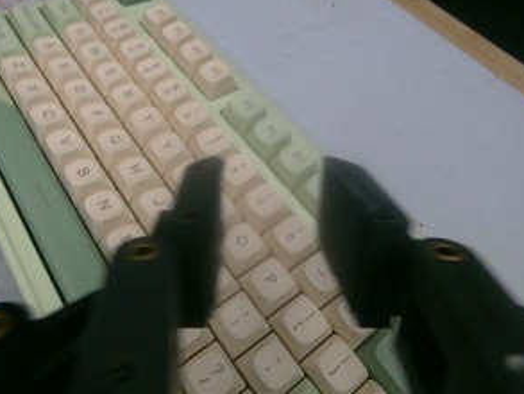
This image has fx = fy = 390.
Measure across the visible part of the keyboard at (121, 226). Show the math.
Actual size ~ 13.4 cm
Opposite edges: (13, 275), (308, 143)
Size in the image = sqrt((308 - 13)**2 + (275 - 143)**2) = 323 px
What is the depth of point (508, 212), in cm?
24.1
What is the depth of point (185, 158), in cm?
17.6
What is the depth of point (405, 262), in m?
0.075
